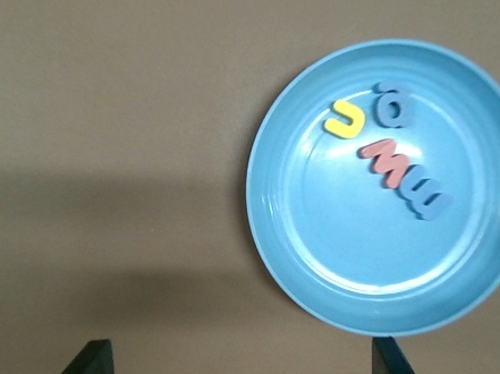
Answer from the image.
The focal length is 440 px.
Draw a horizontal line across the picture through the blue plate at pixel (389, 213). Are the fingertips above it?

No.

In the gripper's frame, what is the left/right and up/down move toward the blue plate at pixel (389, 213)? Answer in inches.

Move the gripper 3.7 inches right and 0.9 inches up.

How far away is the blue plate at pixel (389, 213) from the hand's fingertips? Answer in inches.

Distance is 7.0 inches.

